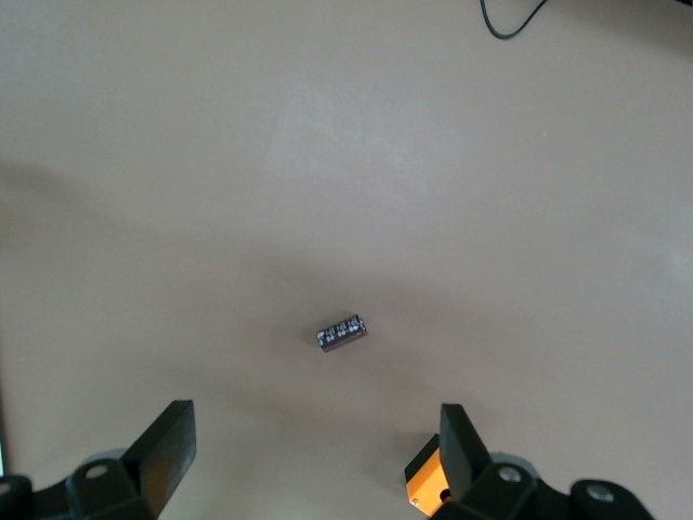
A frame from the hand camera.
**the camera and the orange box at (x=423, y=481) less than 100 cm apart? (Y/N)**
Y

**the camera and the surface at (x=610, y=213) less than 100 cm apart? (Y/N)**
Y

**the camera and the surface at (x=277, y=420) less than 150 cm apart? (Y/N)**
Y

**the camera and the small black component at (x=340, y=332) less than 40 cm apart? (Y/N)**
N

**the camera and the surface at (x=37, y=77) less than 80 cm apart? (Y/N)**
Y

**the camera and the surface at (x=310, y=57) less than 80 cm apart? (Y/N)**
Y

